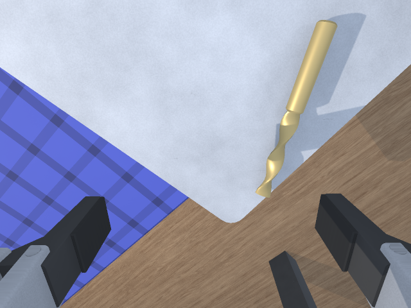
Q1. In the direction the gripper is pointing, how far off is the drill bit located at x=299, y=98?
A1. 46 mm.

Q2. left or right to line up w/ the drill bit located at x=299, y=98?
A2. Right.

